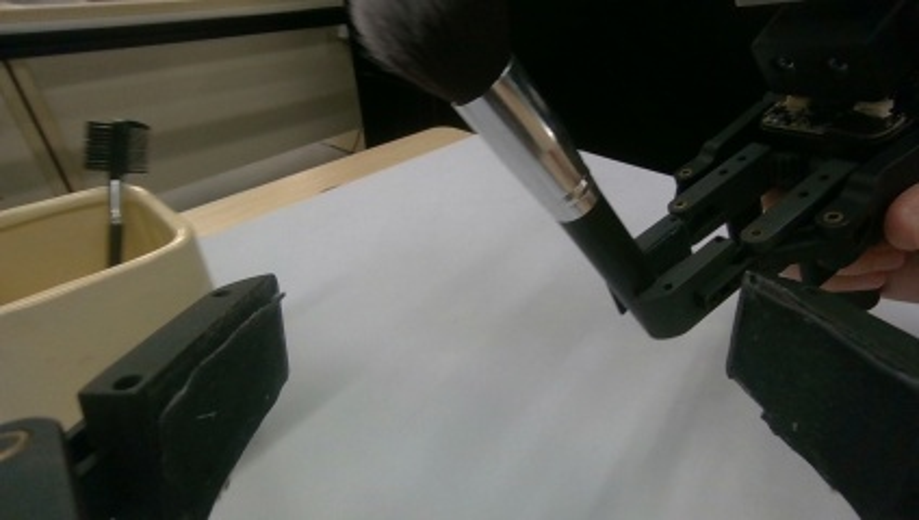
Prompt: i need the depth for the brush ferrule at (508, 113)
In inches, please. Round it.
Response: The camera is 5 in from the brush ferrule at (508, 113).

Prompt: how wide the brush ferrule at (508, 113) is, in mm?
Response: I'd estimate 18 mm.

